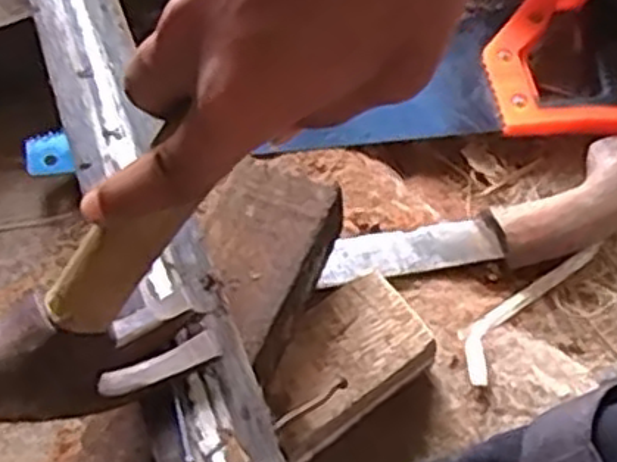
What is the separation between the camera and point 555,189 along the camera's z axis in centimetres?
57.4

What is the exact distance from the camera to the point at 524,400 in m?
0.472

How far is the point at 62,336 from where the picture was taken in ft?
1.036

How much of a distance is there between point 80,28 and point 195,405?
0.797 feet

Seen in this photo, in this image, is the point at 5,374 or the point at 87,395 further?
the point at 87,395

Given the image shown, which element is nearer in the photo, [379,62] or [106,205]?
[379,62]

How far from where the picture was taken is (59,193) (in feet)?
1.812

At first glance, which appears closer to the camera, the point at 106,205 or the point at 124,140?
the point at 106,205

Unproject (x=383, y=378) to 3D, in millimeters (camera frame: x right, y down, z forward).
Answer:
(38, 74, 443)

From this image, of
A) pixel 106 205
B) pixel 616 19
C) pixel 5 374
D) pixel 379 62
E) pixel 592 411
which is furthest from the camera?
pixel 616 19

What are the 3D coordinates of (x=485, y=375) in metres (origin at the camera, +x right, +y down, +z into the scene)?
(0.094, 0.077, 0.474)

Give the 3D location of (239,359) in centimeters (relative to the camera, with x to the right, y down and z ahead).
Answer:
(-3.0, 5.5, 37.4)

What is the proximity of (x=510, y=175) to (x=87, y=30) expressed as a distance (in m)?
0.287

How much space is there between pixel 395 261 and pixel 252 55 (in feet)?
1.004

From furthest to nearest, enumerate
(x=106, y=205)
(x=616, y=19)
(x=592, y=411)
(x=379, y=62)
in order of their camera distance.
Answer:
1. (x=616, y=19)
2. (x=592, y=411)
3. (x=106, y=205)
4. (x=379, y=62)

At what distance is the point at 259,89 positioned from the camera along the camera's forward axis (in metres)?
0.224

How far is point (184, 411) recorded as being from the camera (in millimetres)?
362

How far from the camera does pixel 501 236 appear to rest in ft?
1.721

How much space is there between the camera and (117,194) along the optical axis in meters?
0.276

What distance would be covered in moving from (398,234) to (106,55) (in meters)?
0.200

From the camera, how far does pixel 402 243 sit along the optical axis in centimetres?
51.9

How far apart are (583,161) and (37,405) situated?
15.62 inches

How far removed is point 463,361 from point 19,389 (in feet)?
0.828
